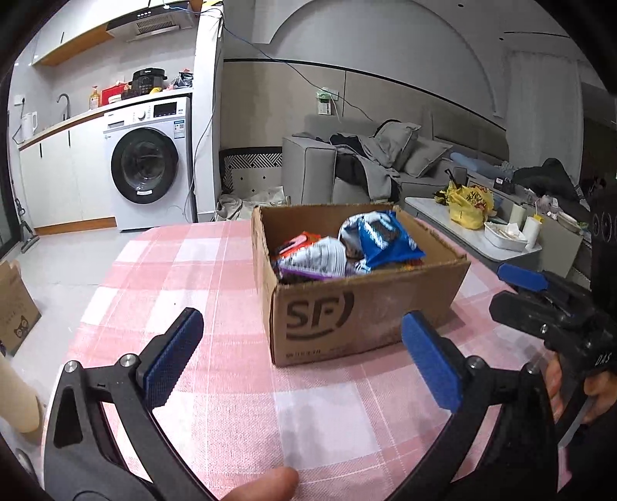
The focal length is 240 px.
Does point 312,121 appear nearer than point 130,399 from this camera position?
No

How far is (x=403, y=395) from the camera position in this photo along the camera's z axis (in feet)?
0.68

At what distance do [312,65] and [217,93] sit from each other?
1.03 m

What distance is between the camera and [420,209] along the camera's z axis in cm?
115.4

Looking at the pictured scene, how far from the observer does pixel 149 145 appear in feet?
4.57

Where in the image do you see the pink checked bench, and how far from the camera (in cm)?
[216, 385], 21.3 cm

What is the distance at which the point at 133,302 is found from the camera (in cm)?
30.2

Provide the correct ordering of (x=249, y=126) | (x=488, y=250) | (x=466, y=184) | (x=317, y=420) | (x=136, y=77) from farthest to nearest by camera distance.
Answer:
1. (x=249, y=126)
2. (x=466, y=184)
3. (x=136, y=77)
4. (x=488, y=250)
5. (x=317, y=420)

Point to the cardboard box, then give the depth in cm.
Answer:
[363,308], 22.0 cm

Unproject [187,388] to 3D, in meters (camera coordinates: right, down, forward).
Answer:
(-0.124, 0.159, 0.202)

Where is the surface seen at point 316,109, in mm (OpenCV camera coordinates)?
(144, -1335, 2122)

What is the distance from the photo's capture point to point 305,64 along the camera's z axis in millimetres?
1882

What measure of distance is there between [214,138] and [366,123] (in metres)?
1.52

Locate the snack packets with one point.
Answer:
[347,247]

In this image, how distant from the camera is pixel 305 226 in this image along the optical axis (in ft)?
1.23

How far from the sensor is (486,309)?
1.076ft

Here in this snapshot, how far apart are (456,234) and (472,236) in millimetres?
89

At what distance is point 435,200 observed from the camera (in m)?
1.28

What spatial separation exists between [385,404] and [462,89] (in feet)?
12.40

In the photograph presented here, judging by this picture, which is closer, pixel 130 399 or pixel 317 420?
pixel 130 399
